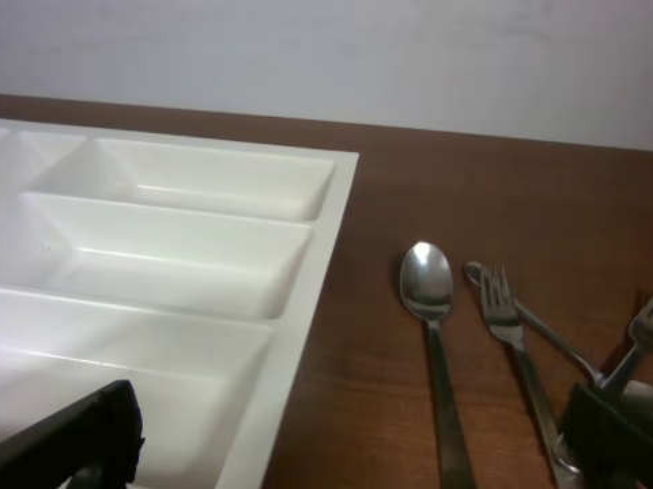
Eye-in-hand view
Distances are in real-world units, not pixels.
1. How far apart, point to point, are the spot at x=407, y=50 and the spot at x=459, y=26? Roughly is fine.
About 67 mm.
2. What depth does the camera see the spot at x=393, y=406 at? Roughly is fine.
It's roughly 266 mm from the lens.
3. The spot at x=407, y=50 — depth? Roughly is fine.
Estimated at 547 mm.
4. Of the spot at x=203, y=160 and the spot at x=459, y=26, is the latter farther from the camera? (yes/no)
Yes.
